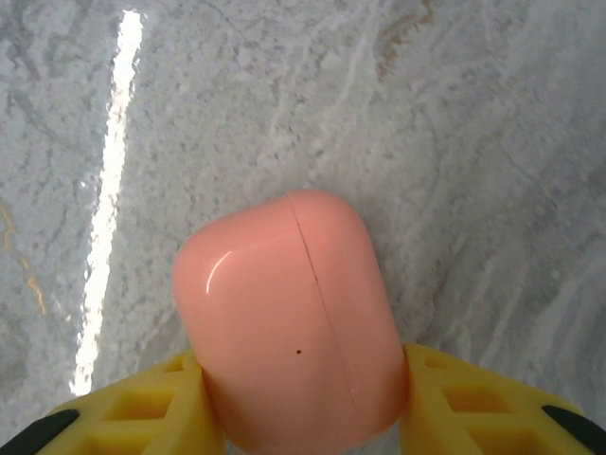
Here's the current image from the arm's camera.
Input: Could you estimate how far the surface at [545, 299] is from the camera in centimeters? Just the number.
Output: 10.4
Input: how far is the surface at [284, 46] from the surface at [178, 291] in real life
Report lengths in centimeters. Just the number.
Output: 6.4
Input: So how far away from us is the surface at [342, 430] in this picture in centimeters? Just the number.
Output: 7.7
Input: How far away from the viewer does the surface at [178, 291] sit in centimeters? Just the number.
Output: 7.6
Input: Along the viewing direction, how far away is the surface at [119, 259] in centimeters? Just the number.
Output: 9.3
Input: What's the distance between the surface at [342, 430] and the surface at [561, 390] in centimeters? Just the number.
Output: 7.4
